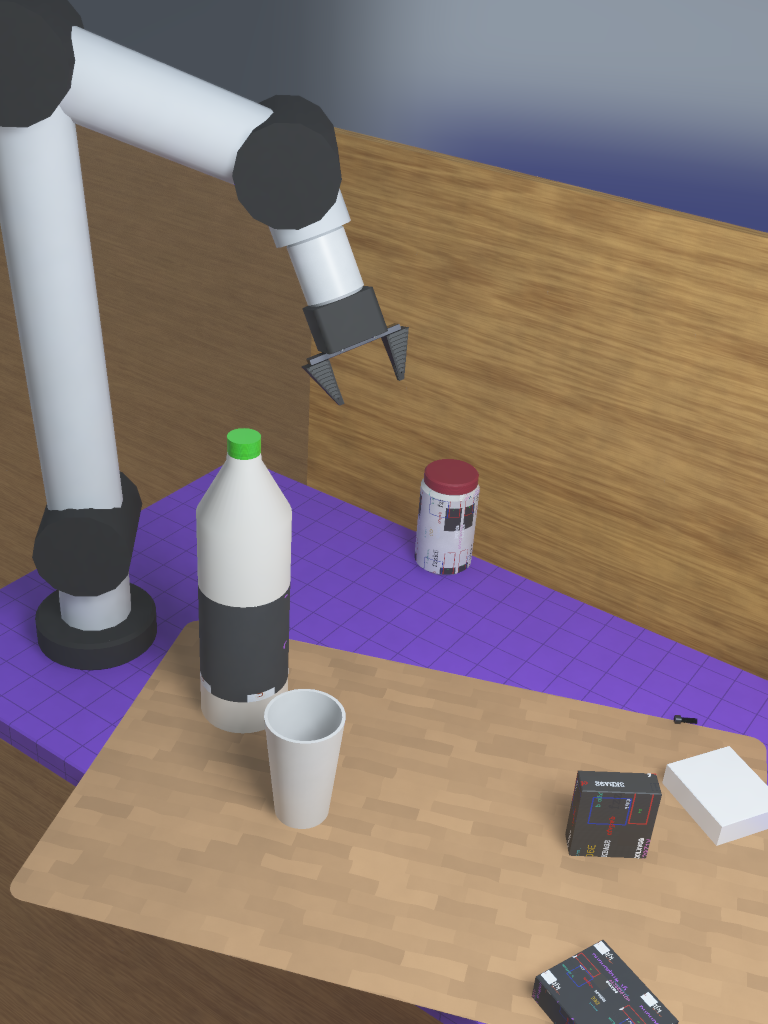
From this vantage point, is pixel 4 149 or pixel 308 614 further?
pixel 308 614

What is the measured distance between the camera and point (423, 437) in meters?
1.685

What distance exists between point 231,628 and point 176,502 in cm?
46.4

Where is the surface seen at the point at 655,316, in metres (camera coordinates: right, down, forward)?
(0.319, -0.230, 1.405)

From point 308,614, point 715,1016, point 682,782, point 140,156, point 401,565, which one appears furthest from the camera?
point 140,156

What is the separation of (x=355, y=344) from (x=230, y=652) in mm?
315

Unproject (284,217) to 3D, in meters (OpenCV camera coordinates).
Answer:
(-0.090, -0.267, 1.083)

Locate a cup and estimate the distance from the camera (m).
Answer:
(303,760), 1.030 m

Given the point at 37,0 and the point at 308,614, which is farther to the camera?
the point at 308,614

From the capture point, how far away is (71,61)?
37.74 inches

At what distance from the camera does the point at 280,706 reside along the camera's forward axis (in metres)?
1.071

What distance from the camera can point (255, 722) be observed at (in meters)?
1.185

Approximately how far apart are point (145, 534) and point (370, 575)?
28.7 centimetres

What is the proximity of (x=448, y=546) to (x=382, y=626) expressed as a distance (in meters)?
0.134

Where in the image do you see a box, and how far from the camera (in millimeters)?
[720,794], 1119 millimeters

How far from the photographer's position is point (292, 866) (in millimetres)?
1049

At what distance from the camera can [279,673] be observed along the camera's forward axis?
1.174 meters

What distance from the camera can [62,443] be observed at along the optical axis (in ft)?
3.740

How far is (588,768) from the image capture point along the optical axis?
117.6cm
